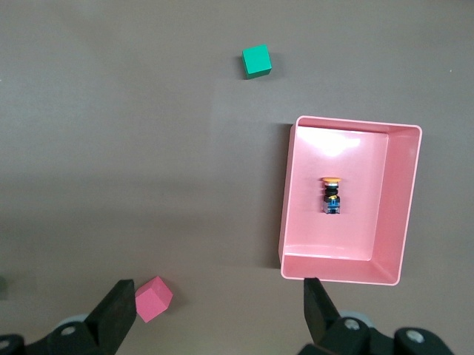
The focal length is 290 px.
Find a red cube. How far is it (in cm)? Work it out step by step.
Position in the image: (152, 298)
Endpoints: (142, 286), (161, 312)
Apparent size = sqrt((161 - 142)**2 + (312 - 286)**2) = 32 px
Real size ~ 7.2 cm
Distance = focal length * real size / apparent size = 290 * 7.2 / 32 = 65.2 cm
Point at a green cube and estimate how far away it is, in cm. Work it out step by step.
Position in the image: (255, 61)
Endpoints: (252, 46), (260, 76)
Apparent size = sqrt((260 - 252)**2 + (76 - 46)**2) = 31 px
Real size ~ 6.0 cm
Distance = focal length * real size / apparent size = 290 * 6.0 / 31 = 56.1 cm
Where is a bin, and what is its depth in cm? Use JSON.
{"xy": [341, 267], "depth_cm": 63.9}
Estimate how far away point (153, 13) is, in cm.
60.0
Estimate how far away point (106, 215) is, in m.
0.656
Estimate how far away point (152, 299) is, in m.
0.618
